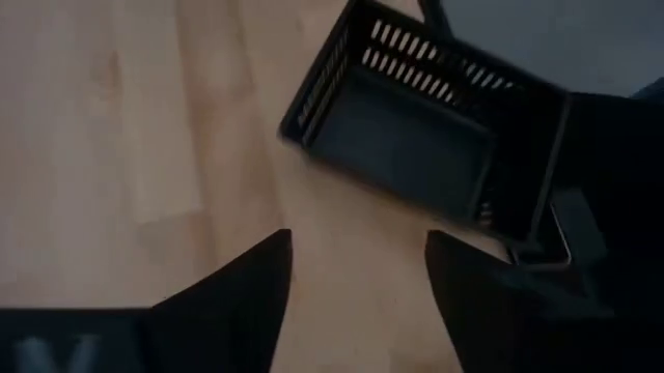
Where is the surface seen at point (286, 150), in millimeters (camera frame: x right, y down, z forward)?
(-36, -29, 254)

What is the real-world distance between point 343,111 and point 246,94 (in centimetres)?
7.7

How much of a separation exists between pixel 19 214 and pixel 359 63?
26.2 cm

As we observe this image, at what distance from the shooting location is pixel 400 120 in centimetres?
27.0

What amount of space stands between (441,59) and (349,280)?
0.571ft

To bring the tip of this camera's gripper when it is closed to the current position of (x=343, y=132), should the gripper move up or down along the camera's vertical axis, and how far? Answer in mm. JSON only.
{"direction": "up", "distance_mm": 64}

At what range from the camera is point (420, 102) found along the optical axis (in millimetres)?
277

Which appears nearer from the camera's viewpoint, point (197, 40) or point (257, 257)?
point (257, 257)

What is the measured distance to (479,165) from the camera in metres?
0.27

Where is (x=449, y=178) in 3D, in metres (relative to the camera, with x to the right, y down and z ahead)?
(0.090, -0.009, 0.262)

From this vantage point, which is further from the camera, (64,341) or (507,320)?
(507,320)

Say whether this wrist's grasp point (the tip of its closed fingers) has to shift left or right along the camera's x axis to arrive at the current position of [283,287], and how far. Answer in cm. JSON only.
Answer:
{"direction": "left", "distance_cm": 2.4}

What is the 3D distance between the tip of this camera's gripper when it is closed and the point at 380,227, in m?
0.14

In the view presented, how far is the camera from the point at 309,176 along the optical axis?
250mm

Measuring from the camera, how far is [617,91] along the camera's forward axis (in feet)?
1.04

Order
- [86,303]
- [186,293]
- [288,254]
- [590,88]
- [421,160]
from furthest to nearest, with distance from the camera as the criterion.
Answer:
[590,88] > [421,160] > [86,303] > [288,254] > [186,293]

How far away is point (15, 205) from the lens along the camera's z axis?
217 mm

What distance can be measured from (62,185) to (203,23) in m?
0.16

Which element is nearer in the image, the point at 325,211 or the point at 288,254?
the point at 288,254

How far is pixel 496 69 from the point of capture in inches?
9.35

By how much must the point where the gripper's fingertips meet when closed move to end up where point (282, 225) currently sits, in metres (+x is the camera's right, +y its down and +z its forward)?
(-0.047, 0.006, 0.128)

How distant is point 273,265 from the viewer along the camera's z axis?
0.08 meters

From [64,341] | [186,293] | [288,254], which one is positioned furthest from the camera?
[288,254]

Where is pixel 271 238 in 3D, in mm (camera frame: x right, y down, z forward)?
(-18, 14, 98)

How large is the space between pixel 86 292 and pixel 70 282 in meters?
0.01

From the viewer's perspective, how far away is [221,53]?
268 mm
